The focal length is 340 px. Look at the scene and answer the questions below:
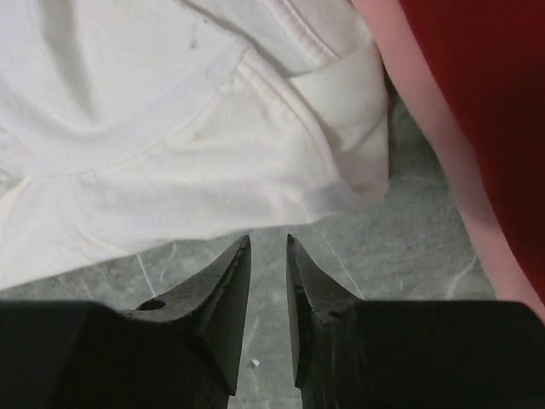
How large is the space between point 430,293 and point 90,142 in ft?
0.772

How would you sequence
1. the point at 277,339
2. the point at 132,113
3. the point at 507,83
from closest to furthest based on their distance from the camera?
the point at 507,83 → the point at 132,113 → the point at 277,339

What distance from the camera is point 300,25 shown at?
0.492ft

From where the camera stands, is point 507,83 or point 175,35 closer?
point 507,83

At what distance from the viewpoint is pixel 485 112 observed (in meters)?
0.104

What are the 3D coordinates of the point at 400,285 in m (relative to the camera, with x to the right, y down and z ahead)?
(0.072, 0.049, 0.197)

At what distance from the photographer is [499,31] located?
95mm

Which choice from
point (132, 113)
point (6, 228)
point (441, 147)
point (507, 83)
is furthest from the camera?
point (6, 228)

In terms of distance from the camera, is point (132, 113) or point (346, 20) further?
point (132, 113)

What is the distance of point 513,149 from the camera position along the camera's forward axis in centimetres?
10.6

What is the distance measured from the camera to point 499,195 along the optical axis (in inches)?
4.52

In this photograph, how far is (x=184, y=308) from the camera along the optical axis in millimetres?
72

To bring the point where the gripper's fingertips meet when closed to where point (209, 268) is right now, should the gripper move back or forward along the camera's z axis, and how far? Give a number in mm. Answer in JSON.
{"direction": "back", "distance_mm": 44}

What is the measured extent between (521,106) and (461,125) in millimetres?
17

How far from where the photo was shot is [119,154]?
0.219 m

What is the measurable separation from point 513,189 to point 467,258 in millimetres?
75

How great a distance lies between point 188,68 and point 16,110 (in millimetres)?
145

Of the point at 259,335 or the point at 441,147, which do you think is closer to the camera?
the point at 441,147

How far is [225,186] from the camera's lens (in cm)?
20.4

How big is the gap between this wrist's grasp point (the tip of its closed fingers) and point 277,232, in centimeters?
5.9

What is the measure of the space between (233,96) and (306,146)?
0.152 ft

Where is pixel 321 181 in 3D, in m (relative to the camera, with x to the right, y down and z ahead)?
(0.022, -0.011, 0.174)

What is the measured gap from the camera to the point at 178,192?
0.216m

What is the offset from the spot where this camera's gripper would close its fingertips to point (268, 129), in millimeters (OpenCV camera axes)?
(0, -57, 28)

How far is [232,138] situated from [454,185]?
0.114m

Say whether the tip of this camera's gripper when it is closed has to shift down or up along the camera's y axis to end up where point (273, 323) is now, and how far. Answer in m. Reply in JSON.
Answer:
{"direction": "down", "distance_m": 0.071}

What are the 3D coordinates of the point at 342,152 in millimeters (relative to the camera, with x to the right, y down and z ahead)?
(31, -25, 165)
